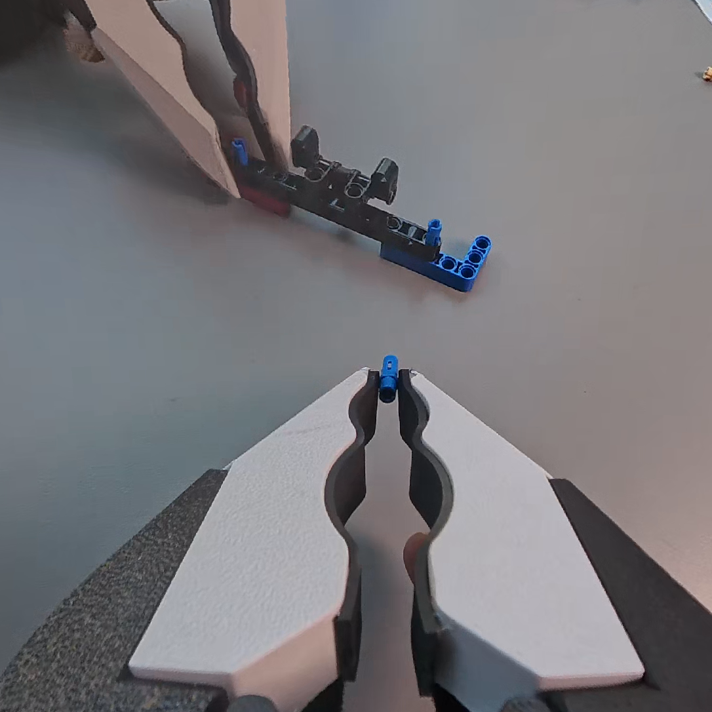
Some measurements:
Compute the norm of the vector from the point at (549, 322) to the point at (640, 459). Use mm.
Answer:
61 millimeters
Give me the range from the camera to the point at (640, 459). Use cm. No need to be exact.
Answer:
17 centimeters
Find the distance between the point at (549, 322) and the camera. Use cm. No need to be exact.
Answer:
20 centimeters
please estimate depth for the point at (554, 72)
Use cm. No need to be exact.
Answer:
28 centimeters
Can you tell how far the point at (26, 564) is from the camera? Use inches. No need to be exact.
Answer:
6 inches
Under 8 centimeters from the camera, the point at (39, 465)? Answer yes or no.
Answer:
no
